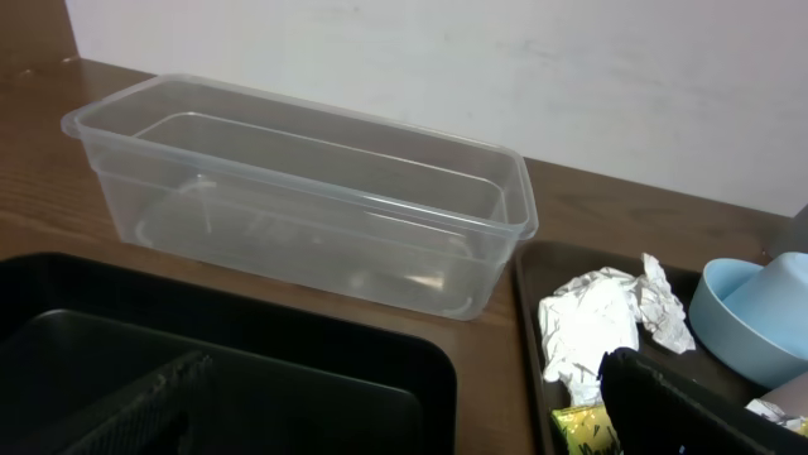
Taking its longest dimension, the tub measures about 0.284 meters.
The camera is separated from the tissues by 0.295 meters.
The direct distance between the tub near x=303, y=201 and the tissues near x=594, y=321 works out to 0.220 meters.
